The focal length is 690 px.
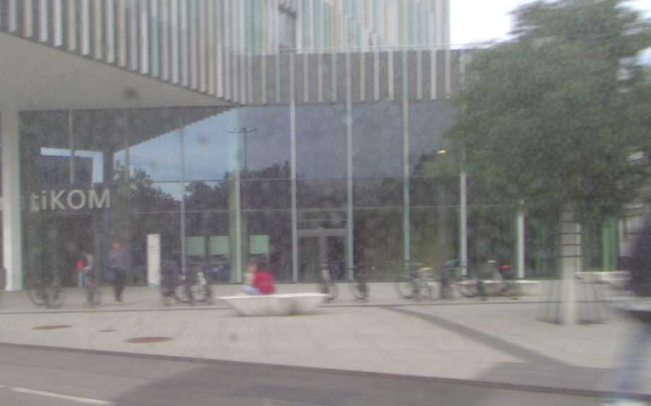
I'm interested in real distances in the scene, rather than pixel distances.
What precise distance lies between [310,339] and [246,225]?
67.7 feet

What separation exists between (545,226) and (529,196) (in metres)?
0.62

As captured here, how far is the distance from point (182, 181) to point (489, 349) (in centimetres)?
2283

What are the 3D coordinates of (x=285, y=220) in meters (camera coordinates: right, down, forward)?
(-1.88, 0.77, 31.60)

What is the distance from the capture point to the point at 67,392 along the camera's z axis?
714 cm

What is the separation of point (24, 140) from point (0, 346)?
897 inches

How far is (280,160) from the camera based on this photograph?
31.8 m

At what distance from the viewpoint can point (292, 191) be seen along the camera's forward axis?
103 ft

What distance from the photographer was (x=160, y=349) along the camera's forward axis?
1022 cm

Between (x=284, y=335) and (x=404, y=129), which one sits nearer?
(x=284, y=335)

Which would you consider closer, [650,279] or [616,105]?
[650,279]

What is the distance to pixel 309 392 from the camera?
7.10 meters

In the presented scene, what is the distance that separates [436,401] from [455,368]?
1780mm

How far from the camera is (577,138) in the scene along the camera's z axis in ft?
37.5

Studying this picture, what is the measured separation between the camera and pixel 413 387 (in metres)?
7.31

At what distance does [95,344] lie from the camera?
1083cm

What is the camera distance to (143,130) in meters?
36.0

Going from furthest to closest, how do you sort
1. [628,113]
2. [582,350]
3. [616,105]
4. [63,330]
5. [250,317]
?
[250,317] → [63,330] → [616,105] → [628,113] → [582,350]

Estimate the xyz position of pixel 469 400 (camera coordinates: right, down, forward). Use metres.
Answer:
(1.33, 1.78, 6.64)

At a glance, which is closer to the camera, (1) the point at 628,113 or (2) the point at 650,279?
(2) the point at 650,279

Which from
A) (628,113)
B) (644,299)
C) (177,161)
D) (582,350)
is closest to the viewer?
(644,299)

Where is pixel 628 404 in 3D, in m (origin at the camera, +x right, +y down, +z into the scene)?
(2.50, 1.64, 6.19)

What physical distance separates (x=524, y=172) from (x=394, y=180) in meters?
20.1
